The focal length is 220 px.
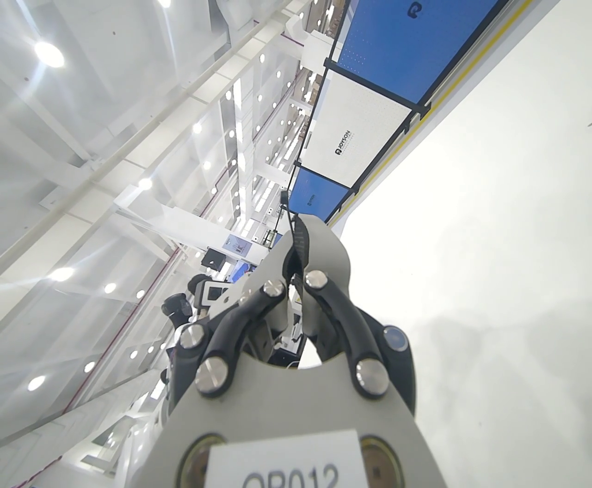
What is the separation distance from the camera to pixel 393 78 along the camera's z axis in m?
2.000

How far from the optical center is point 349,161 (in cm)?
296.7

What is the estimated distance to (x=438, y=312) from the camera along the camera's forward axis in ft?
0.716

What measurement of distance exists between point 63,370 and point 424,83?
298.47 inches

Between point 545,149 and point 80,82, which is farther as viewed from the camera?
point 80,82

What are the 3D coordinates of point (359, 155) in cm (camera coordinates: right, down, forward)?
(81.1, -106.5, 284.8)

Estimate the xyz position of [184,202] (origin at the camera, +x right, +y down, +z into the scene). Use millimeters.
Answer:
(-2988, -798, 5317)

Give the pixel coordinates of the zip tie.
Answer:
[286,208]

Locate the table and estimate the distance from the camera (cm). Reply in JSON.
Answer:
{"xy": [486, 231], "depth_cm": 20.7}

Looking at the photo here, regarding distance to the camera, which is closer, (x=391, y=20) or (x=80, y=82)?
(x=391, y=20)

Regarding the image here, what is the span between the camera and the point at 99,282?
418.5 cm

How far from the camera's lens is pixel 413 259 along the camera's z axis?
0.296 m

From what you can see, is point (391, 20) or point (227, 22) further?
point (227, 22)

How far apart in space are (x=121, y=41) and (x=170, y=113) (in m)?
1.120

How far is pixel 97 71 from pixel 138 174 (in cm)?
151.8

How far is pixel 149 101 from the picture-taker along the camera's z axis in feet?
12.944

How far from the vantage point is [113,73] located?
326.1cm

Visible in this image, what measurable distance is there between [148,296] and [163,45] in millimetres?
5460

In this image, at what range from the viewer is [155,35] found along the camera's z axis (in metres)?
3.558
